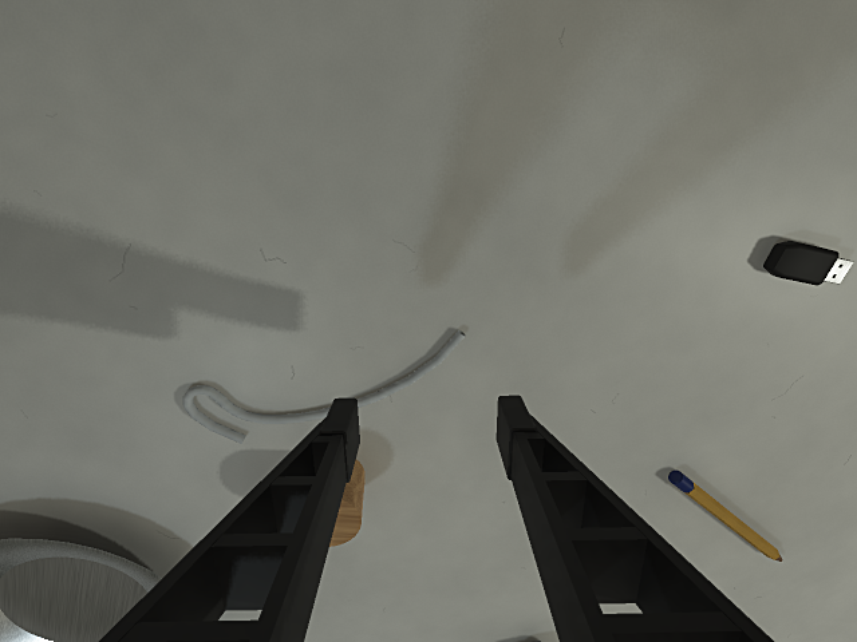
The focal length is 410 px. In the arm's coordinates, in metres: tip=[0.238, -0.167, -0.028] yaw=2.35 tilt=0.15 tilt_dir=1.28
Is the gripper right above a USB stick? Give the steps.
USB stick: at (806, 264)
Going straight down, the gripper lands at: (418, 340)
Error right in the picture ≈ 0.186 m
Error up in the picture ≈ 0.037 m
Picture right, in the arm's axes = (cos(yaw), sin(yaw)) = (cos(2.35), sin(2.35)) = (-0.703, 0.711)
Picture up, in the arm's axes = (-sin(yaw), cos(yaw)) = (-0.711, -0.703)
Move = error right × picture right + error up × picture up = 0.186 × (-0.703, 0.711) + 0.037 × (-0.711, -0.703) = (-0.157, 0.106) m
Goal = tip + move = (0.238, -0.167) + (-0.157, 0.106) = (0.081, -0.061) m
Length of the move = √((-0.157)² + 0.106²) = 0.189 m
Lined up (within 0.02 m)? 0.189 ≥ 0.02, so no
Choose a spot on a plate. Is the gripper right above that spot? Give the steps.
Plate: at (64, 590)
Going straight down, the gripper lands at: (418, 340)
Error right in the picture ≈ -0.222 m
Error up in the picture ≈ -0.161 m
Picture right, in the arm's axes = (cos(yaw), sin(yaw)) = (cos(2.35), sin(2.35)) = (-0.703, 0.711)
Picture up, in the arm's axes = (-sin(yaw), cos(yaw)) = (-0.711, -0.703)
Move = error right × picture right + error up × picture up = -0.222 × (-0.703, 0.711) + (-0.161) × (-0.711, -0.703) = (0.271, -0.045) m
Goal = tip + move = (0.238, -0.167) + (0.271, -0.045) = (0.509, -0.212) m
Length of the move = √(0.271² + (-0.045)²) = 0.275 m
Lined up (within 0.02 m)? 0.275 ≥ 0.02, so no
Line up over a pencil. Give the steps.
Pencil: at (723, 514)
Going straight down, the gripper lands at: (418, 340)
Error right in the picture ≈ 0.197 m
Error up in the picture ≈ -0.132 m
Picture right, in the arm's axes = (cos(yaw), sin(yaw)) = (cos(2.35), sin(2.35)) = (-0.703, 0.711)
Picture up, in the arm's axes = (-sin(yaw), cos(yaw)) = (-0.711, -0.703)
Move = error right × picture right + error up × picture up = 0.197 × (-0.703, 0.711) + (-0.132) × (-0.711, -0.703) = (-0.045, 0.233) m
Goal = tip + move = (0.238, -0.167) + (-0.045, 0.233) = (0.193, 0.066) m
Length of the move = √((-0.045)² + 0.233²) = 0.237 m
Lined up to begin with (within 0.02 m)? 0.237 ≥ 0.02, so no
